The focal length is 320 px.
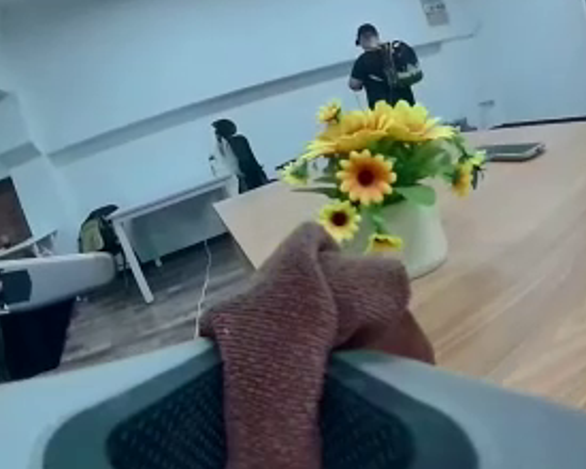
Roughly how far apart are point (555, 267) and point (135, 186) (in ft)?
10.790

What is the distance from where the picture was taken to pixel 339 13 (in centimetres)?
313.3

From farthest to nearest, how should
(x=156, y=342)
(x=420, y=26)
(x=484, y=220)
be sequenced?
1. (x=420, y=26)
2. (x=156, y=342)
3. (x=484, y=220)

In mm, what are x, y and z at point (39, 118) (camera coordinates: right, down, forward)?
(-2454, -1041, 2433)

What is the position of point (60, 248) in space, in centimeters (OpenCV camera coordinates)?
(-227.7, 21.1, 275.6)

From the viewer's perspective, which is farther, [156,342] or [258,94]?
[258,94]

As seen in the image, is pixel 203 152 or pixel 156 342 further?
pixel 203 152

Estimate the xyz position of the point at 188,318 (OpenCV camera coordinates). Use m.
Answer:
(-0.710, 0.596, 2.165)

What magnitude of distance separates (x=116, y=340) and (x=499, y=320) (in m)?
2.421

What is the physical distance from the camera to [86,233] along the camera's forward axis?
105.91 inches

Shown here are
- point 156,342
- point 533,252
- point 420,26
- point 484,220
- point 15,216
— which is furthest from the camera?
point 420,26

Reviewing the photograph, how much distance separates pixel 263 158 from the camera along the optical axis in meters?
3.284

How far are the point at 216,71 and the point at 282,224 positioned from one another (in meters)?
2.805

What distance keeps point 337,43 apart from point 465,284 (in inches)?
143.98

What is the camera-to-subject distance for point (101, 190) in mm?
2858

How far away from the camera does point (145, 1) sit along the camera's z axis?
8.135 feet

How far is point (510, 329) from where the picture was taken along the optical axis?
220 millimetres

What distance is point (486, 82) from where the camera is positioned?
13.115 ft

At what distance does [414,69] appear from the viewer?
2.539 metres

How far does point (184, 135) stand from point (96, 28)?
4.661ft

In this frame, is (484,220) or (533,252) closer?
(533,252)

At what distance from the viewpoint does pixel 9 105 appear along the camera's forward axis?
2180 millimetres

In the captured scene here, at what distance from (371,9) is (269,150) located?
2170 millimetres
